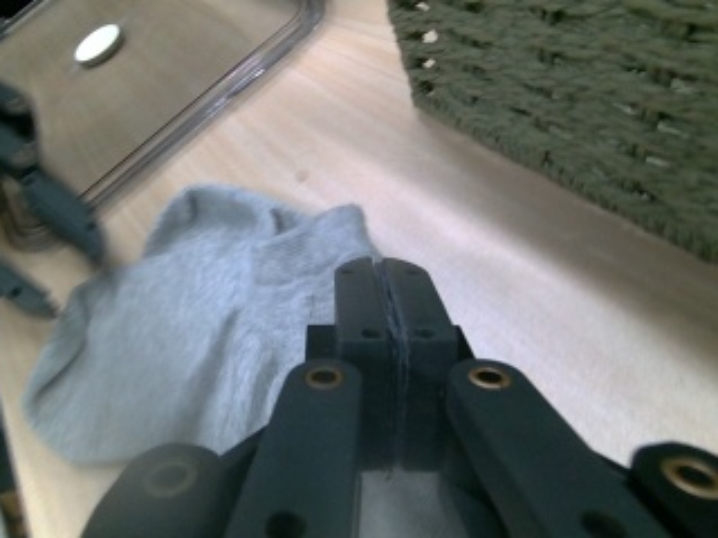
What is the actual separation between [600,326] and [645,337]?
0.010m

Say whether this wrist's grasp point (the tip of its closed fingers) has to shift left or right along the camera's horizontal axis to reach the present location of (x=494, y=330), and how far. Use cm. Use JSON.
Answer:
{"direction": "right", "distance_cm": 3.5}

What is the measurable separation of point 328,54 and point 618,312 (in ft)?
0.567

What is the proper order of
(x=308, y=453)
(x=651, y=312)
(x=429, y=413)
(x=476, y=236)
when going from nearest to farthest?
(x=308, y=453) → (x=429, y=413) → (x=651, y=312) → (x=476, y=236)

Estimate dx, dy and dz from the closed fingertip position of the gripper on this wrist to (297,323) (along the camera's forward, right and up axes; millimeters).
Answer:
(35, -22, -11)

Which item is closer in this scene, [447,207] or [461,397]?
[461,397]

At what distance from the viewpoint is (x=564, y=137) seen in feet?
0.454

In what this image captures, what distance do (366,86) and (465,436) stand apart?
178 mm

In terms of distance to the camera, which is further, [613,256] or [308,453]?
[613,256]

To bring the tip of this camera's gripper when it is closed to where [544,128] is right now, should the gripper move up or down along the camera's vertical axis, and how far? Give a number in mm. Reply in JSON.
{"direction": "up", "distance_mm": 46}

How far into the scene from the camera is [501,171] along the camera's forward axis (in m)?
0.166

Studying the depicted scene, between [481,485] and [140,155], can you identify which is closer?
[481,485]

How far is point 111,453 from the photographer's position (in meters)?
0.152

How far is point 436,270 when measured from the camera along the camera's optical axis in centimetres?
15.5

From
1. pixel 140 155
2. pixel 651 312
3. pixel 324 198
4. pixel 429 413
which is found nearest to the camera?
pixel 429 413

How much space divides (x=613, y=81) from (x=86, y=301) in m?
0.182

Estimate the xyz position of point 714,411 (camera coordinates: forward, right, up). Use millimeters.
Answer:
(114, 80, -32)

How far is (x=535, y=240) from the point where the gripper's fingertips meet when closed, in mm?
64

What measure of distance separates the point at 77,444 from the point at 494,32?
0.182 meters

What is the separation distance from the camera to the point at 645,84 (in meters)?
0.108

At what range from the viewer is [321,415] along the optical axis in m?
0.060

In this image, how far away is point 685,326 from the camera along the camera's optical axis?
124 mm

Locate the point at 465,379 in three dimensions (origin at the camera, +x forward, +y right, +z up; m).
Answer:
(0.070, 0.015, -0.016)

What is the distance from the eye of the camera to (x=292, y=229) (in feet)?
0.565

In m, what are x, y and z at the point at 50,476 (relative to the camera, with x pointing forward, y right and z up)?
(0.163, -0.107, -0.072)

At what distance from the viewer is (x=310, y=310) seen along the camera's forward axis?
0.490ft

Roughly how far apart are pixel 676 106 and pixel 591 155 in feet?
0.098
